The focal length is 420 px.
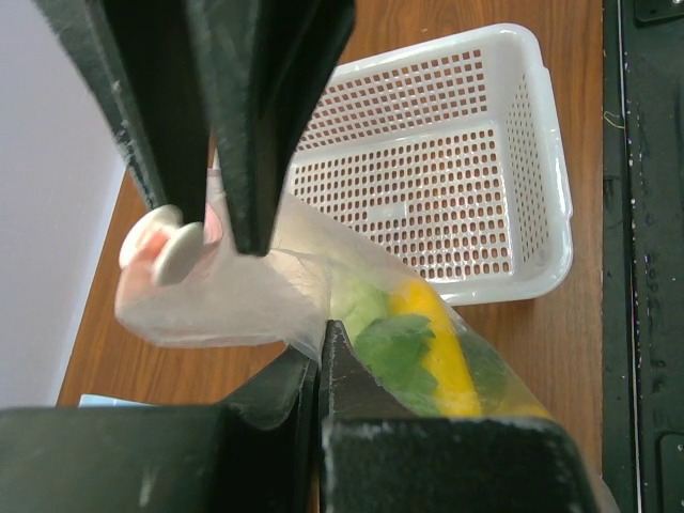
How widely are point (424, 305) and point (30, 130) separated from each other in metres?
0.641

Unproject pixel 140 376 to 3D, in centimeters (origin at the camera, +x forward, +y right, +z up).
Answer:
(56.7, -28.6, -16.0)

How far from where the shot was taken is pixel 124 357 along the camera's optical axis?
0.587m

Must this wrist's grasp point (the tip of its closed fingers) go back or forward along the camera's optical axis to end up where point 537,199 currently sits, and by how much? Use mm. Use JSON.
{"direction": "forward", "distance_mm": 213}

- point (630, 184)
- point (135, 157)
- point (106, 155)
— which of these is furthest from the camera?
point (106, 155)

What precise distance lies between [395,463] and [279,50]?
96 millimetres

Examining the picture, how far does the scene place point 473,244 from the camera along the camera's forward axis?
0.448m

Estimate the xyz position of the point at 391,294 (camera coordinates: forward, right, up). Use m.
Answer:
(0.226, 0.023, -0.019)

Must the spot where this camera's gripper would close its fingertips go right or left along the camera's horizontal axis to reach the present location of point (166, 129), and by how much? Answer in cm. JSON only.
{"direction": "left", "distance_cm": 3.5}

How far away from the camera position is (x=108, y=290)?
637 millimetres

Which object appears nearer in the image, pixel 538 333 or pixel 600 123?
pixel 538 333

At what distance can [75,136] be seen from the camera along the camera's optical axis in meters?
0.639

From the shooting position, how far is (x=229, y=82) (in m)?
0.084

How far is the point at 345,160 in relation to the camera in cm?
53.3

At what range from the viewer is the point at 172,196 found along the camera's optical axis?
0.333 ft

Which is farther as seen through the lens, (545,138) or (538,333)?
(538,333)

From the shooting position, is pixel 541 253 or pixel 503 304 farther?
pixel 503 304

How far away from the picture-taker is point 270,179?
109 mm

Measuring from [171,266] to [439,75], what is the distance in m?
0.416

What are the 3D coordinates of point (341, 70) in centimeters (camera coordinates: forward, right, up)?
(44.4, -0.8, 20.3)

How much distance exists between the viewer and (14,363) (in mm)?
571

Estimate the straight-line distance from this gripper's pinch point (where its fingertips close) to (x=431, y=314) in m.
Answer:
0.091

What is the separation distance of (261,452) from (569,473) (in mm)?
28

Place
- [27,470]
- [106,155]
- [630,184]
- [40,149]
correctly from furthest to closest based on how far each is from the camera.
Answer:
[106,155] → [40,149] → [630,184] → [27,470]

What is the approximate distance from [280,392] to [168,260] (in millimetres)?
40

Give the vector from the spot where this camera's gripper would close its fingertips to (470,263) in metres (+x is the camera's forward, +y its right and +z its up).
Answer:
(0.290, 0.137, 0.021)

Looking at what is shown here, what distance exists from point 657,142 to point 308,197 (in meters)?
0.384
